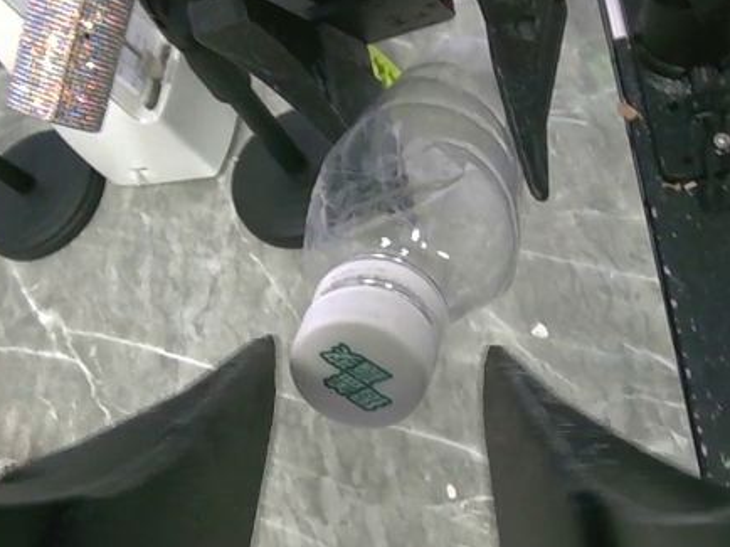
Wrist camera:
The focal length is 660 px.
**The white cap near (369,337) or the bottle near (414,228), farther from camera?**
the bottle

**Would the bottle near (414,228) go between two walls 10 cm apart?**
yes

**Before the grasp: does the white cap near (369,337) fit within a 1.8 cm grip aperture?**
no

